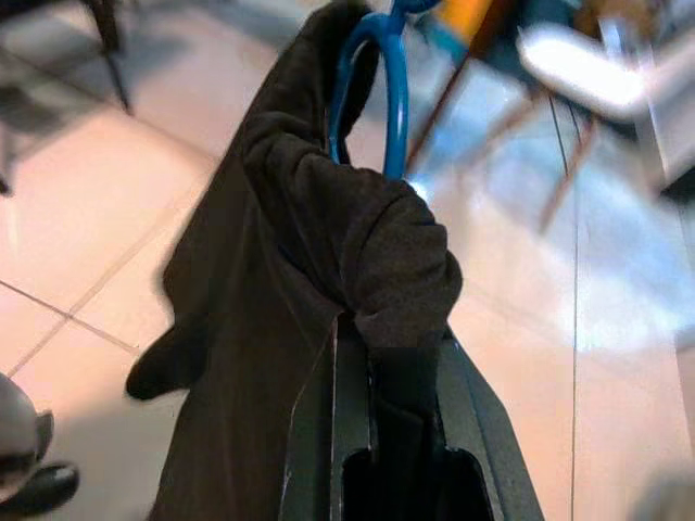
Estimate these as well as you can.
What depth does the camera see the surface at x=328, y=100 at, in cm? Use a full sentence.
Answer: The surface at x=328, y=100 lies at roughly 16.9 centimeters from the camera.
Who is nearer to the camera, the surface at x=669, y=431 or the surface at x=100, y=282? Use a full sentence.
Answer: Measured from the camera, the closer of the surface at x=669, y=431 and the surface at x=100, y=282 is the surface at x=100, y=282.
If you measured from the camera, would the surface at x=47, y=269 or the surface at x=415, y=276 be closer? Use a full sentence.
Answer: Of the surface at x=47, y=269 and the surface at x=415, y=276, the shallower in depth is the surface at x=415, y=276.
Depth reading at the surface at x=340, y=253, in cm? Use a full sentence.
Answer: The camera depth at the surface at x=340, y=253 is 9.3 centimeters.
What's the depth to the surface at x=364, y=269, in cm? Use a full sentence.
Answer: The range from the camera to the surface at x=364, y=269 is 8.0 centimeters.
